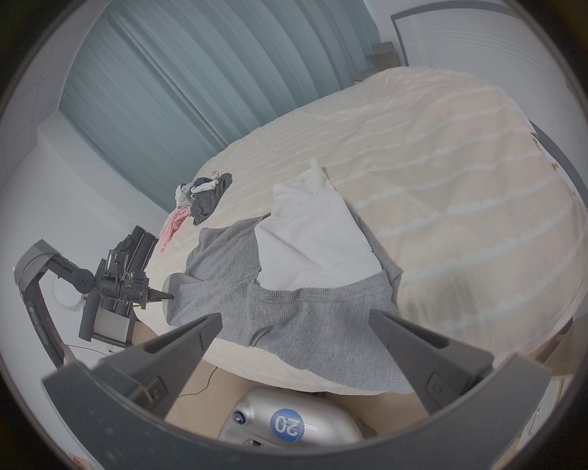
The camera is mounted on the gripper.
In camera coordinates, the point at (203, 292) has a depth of 344 millimeters.
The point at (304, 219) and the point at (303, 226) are 14 millimeters apart.
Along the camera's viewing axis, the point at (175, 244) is 660 millimeters out.
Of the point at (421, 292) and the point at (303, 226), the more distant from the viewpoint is the point at (303, 226).
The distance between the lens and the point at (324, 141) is 493 millimeters.
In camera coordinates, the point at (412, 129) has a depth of 296 millimeters.
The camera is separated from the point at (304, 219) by 281 millimeters.
